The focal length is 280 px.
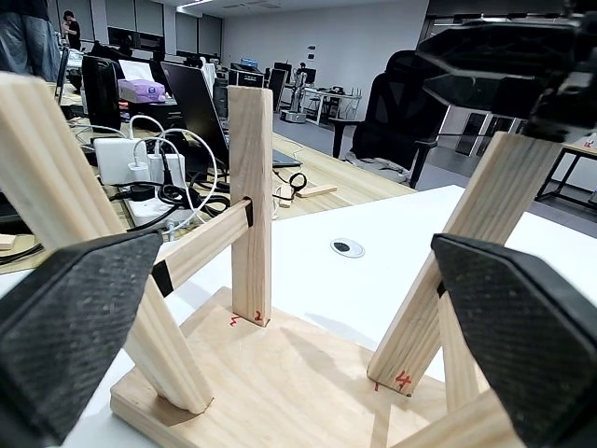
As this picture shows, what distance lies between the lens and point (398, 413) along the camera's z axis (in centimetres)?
22.1

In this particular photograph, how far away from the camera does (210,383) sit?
0.219 meters

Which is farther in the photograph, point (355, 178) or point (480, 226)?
point (355, 178)

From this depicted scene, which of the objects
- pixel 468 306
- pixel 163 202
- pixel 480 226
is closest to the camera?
pixel 468 306

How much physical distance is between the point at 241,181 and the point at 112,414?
198mm

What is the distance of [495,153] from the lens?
0.472 ft

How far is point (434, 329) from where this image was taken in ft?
0.601

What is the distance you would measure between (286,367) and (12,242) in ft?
1.272

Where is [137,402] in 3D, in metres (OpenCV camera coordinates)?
(-0.112, 0.120, 0.198)

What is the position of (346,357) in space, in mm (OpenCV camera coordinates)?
(45, 115, 256)

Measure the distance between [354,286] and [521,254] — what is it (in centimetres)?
34.4

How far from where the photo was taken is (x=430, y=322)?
0.597 ft

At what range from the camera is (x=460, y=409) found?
121mm

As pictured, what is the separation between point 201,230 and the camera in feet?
0.577

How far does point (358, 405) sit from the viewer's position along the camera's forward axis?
221 mm

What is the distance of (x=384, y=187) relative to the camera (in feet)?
2.837

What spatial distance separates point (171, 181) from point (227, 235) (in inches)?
14.08

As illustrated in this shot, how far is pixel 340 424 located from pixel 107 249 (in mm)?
210

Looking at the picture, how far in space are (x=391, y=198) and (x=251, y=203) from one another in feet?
2.118

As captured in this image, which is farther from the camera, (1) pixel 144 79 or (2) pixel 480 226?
(1) pixel 144 79

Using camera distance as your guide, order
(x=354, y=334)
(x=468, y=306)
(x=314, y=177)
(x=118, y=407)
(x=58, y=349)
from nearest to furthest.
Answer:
1. (x=58, y=349)
2. (x=468, y=306)
3. (x=118, y=407)
4. (x=354, y=334)
5. (x=314, y=177)

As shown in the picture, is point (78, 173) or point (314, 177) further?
point (314, 177)

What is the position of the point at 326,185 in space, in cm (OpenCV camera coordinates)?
(8.2, -12.9, 77.8)
